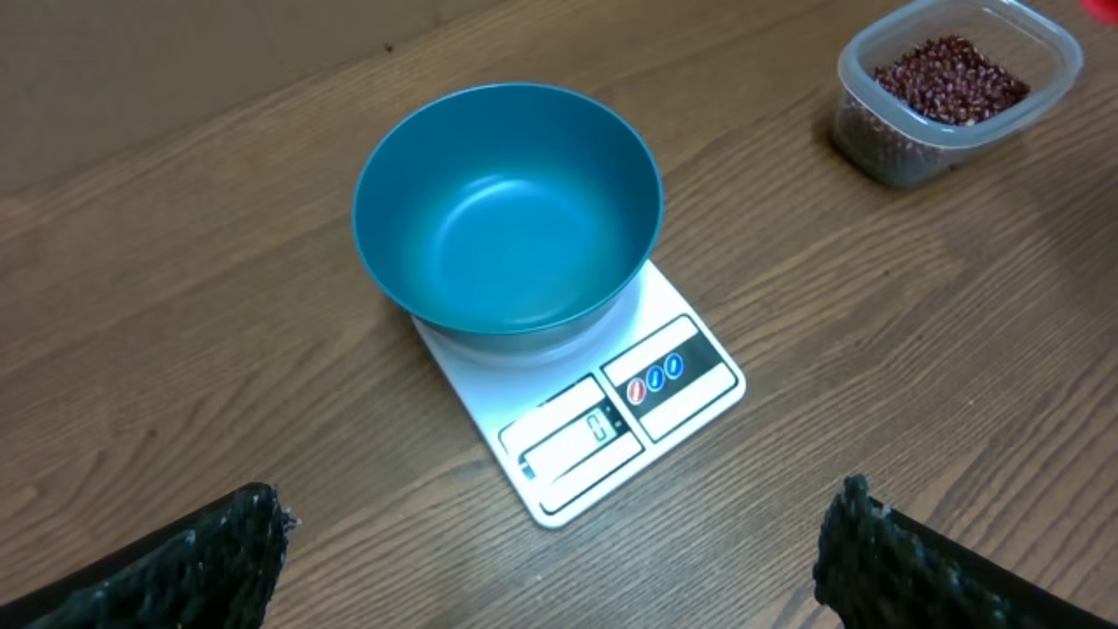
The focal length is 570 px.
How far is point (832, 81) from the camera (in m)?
0.490
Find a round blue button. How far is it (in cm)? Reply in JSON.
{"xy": [673, 364], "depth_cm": 35.0}
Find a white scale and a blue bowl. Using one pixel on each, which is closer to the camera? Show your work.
White scale: at (584, 404), depth: about 33.7 cm
Blue bowl: at (510, 194), depth: about 37.8 cm
Compare the depths: 33.7 < 37.8
Closer to the camera: white scale
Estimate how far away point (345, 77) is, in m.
0.505
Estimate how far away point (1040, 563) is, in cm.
31.1
